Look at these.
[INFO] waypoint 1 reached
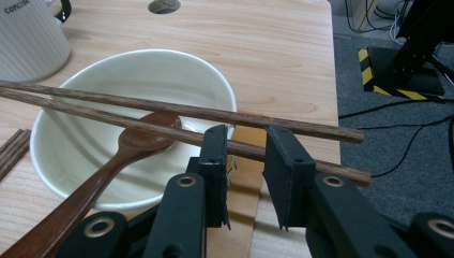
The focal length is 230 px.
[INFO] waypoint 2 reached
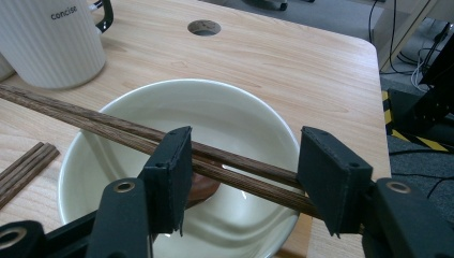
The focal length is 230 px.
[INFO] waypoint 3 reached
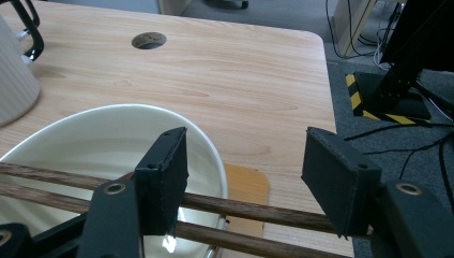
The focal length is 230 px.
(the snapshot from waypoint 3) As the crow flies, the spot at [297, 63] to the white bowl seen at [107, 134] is 25cm.
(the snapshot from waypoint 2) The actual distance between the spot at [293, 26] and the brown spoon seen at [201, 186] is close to 33cm.
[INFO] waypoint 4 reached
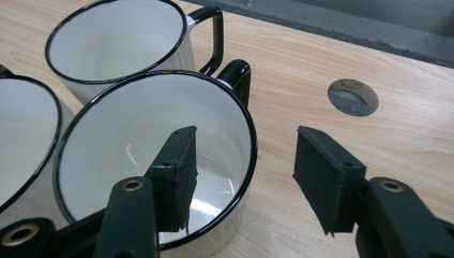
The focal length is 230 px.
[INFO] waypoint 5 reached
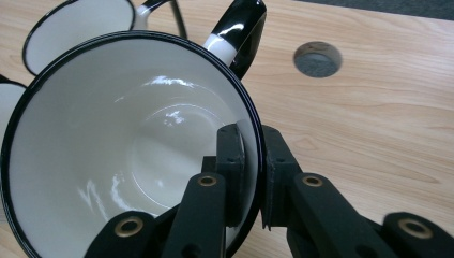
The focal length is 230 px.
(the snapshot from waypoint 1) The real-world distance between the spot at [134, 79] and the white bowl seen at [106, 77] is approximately 2cm.
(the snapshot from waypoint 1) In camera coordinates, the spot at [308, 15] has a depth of 34cm.
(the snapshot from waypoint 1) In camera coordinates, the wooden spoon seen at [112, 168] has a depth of 12cm.
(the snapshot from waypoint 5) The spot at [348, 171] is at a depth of 19cm.
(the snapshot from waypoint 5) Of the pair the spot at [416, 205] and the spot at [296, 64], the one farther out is the spot at [296, 64].
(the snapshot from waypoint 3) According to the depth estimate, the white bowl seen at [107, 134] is 15cm from the camera.
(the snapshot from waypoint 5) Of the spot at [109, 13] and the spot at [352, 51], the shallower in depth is the spot at [109, 13].
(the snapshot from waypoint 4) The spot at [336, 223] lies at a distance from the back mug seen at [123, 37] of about 18cm.
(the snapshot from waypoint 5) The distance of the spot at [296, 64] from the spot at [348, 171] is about 12cm.
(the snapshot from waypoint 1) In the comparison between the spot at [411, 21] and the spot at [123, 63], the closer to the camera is the spot at [123, 63].
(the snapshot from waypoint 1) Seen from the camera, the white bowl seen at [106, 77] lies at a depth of 17cm.
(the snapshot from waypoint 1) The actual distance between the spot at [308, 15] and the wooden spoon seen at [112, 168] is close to 34cm.
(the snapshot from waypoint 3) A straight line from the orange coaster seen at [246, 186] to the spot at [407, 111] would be 125cm long.
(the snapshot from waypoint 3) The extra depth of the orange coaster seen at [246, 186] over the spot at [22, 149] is 6cm.
